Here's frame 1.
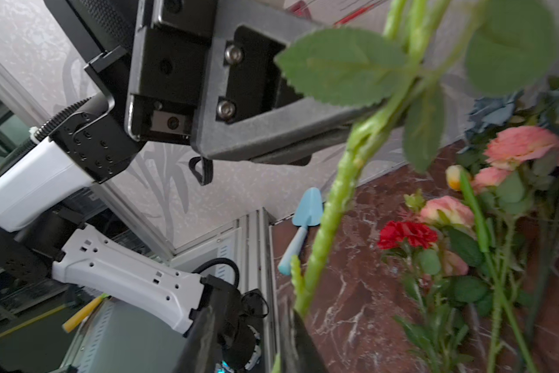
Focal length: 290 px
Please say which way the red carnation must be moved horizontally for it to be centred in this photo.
left
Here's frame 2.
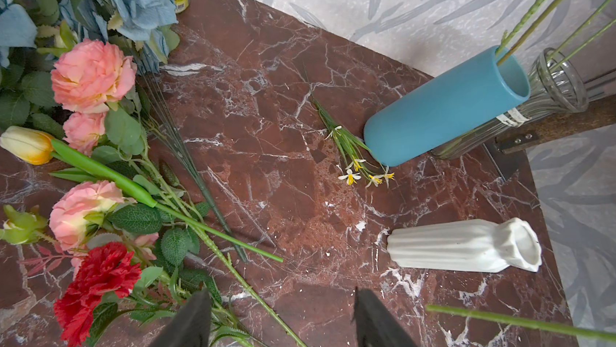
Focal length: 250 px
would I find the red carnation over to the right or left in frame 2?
left
